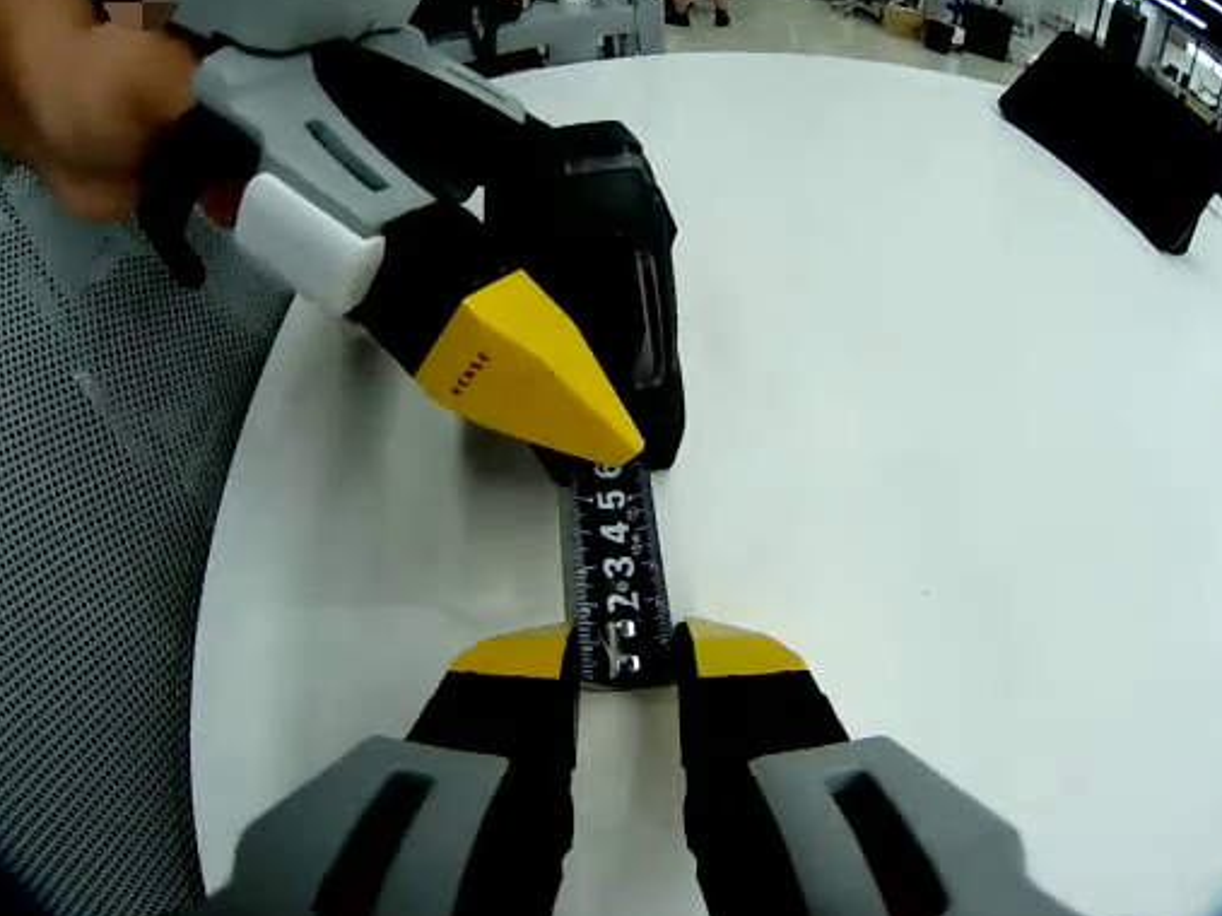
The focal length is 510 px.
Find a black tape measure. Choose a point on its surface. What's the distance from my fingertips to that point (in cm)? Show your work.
Where the fingertips would meet: pixel (627, 618), depth ≈ 12.5 cm
Black tape measure: pixel (618, 589), depth ≈ 11.5 cm
Forward = object depth - fingertip depth = 11.5 - 12.5 = -1.0 cm
Right of the fingertips ≈ -0.3 cm
Down from the fingertips ≈ -1.3 cm
Distance = sqrt(forward^2 + right^2 + down^2) = sqrt((-1.0)^2 + (-0.3)^2 + (-1.3)^2) = 1.7 cm
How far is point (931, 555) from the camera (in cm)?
12.6
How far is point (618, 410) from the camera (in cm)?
11.3
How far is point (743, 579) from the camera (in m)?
0.13
